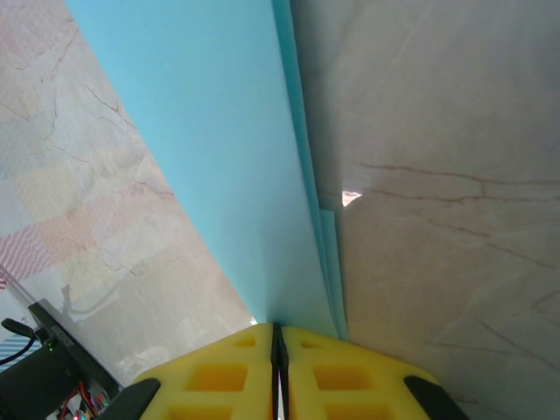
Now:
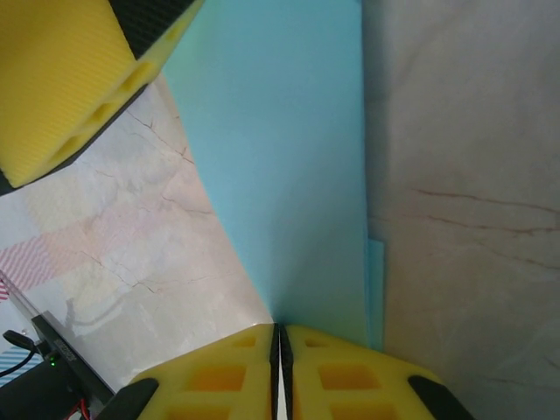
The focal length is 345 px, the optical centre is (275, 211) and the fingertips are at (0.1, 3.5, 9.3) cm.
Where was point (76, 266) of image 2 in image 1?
[64, 253]
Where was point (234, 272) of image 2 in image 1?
[204, 252]
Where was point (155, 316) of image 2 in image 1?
[139, 298]
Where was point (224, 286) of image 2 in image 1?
[197, 265]
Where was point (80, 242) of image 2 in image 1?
[65, 229]
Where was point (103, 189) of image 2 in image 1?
[80, 175]
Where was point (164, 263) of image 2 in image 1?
[142, 246]
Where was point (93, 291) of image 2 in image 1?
[81, 277]
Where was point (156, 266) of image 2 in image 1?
[135, 249]
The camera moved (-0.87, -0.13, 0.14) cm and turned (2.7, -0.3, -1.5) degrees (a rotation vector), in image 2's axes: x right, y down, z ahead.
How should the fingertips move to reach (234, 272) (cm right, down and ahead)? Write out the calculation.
Same point in image 1: (204, 252)
Lens distortion: small
Corrected for the turn = (204, 252) rotated by (-2.7, 0.3, 1.5) degrees = (204, 267)
Shift in x = 204 − 234 = -30 px
Pixels from centre = 204 − 275 = -71 px
Depth = (focal length × move right − pixels from centre × move ahead) ÷ shift = (345 × (-0.87) − (-71) × 0.14) ÷ (-30) = (-300.15 − (-9.94)) ÷ (-30) = -290.21 ÷ (-30) = 9.7 cm
Right of the camera = (x − centre x) × depth ÷ focal length = (234 − 275) × 9.7 ÷ 345 = -1.2 cm
Down from the camera = (y − centre y) × depth ÷ focal length = (272 − 211) × 9.7 ÷ 345 = 1.7 cm
Offset = (right, down, depth) − fingertips = (-1.2, 1.7, 9.7) − (0.1, 3.5, 9.3) = (-1.3, -1.8, 0.4) cm
Would the fingertips close on that exact spot? maybe
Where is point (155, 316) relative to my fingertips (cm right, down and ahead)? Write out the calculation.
Same point in image 1: (139, 298)
Lens distortion: small
Corrected for the turn = (139, 298) rotated by (-2.7, 0.3, 1.5) degrees = (137, 312)
Shift in x = 137 − 155 = -18 px
Pixels from centre = 137 − 275 = -138 px
Depth = (focal length × move right − pixels from centre × move ahead) ÷ shift = (345 × (-0.87) − (-138) × 0.14) ÷ (-18) = (-300.15 − (-19.32)) ÷ (-18) = -280.83 ÷ (-18) = 15.6 cm
Right of the camera = (x − centre x) × depth ÷ focal length = (155 − 275) × 15.6 ÷ 345 = -5.4 cm
Down from the camera = (y − centre y) × depth ÷ focal length = (316 − 211) × 15.6 ÷ 345 = 4.7 cm
Offset = (right, down, depth) − fingertips = (-5.4, 4.7, 15.6) − (0.1, 3.5, 9.3) = (-5.5, 1.2, 6.3) cm
Would the fingertips close on that exact spot? no
